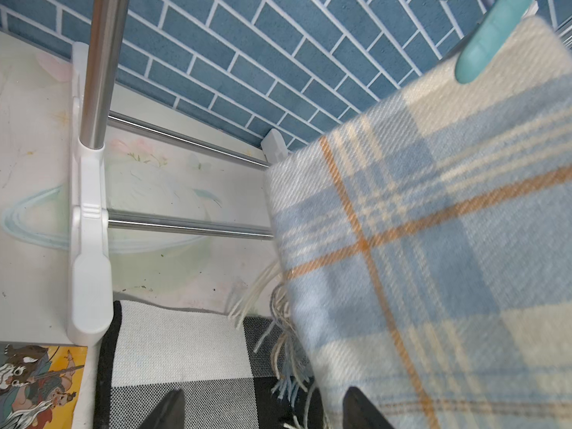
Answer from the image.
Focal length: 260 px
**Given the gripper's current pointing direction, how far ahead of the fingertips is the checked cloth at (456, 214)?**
roughly 7.4 cm

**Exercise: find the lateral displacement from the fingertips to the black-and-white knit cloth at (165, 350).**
left by 10.5 cm

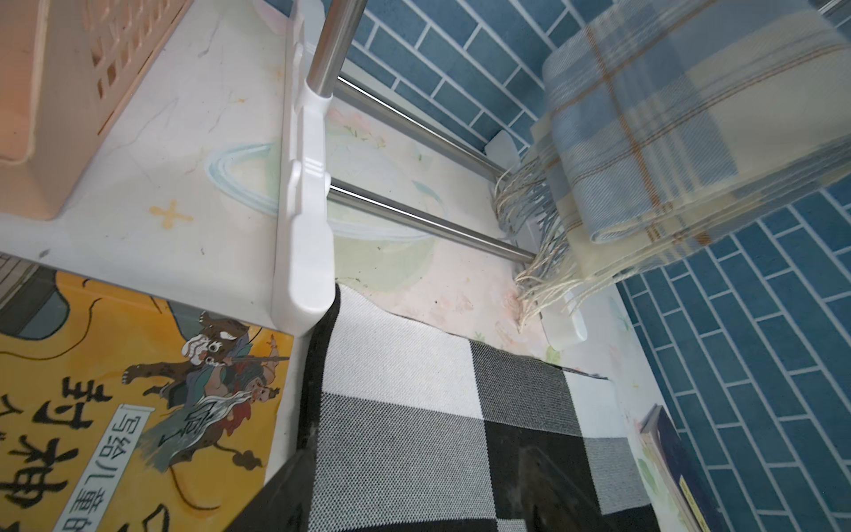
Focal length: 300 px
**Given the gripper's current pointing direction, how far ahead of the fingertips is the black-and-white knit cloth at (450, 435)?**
roughly 10.8 cm

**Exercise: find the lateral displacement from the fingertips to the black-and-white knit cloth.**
right by 2.9 cm

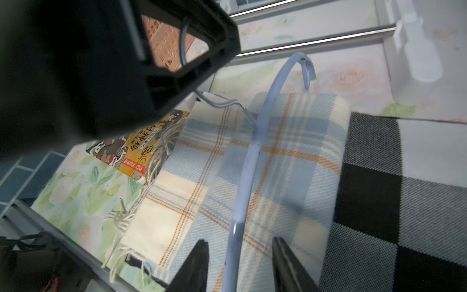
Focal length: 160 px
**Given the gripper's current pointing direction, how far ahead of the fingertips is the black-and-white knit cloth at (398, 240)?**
roughly 5.6 cm

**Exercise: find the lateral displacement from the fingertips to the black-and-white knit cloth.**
right by 17.3 cm

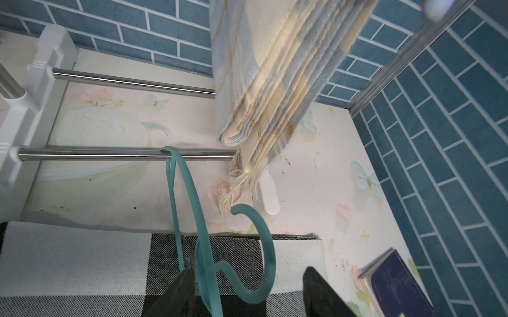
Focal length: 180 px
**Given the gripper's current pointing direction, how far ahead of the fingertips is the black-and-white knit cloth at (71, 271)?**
roughly 8.2 cm

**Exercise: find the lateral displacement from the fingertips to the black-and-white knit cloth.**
left by 22.1 cm

